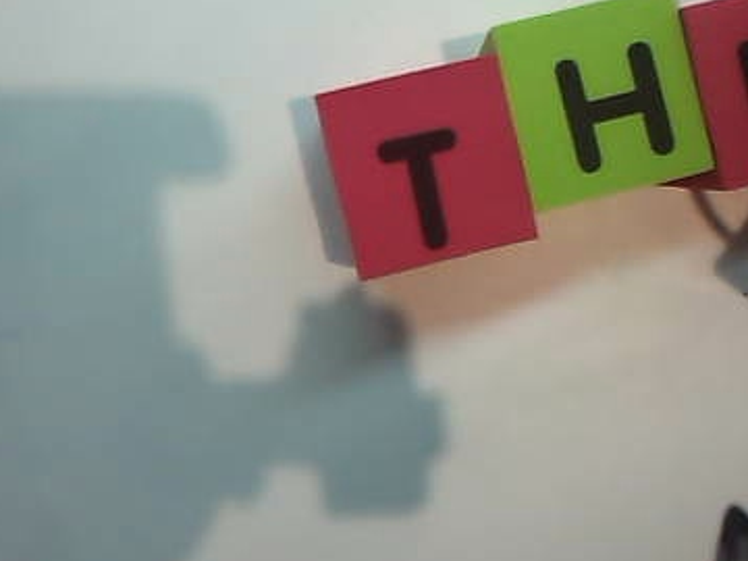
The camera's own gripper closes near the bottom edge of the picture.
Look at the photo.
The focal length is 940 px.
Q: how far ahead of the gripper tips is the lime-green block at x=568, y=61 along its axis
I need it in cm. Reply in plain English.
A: 16.8 cm along the approach axis.
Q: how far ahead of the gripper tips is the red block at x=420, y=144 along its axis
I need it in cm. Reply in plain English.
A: 15.0 cm along the approach axis.
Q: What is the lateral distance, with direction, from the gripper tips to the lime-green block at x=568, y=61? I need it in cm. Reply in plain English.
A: About 4.3 cm to the right, I think.
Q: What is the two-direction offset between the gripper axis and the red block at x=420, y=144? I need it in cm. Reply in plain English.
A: Move 0.4 cm to the right and 3.4 cm down.
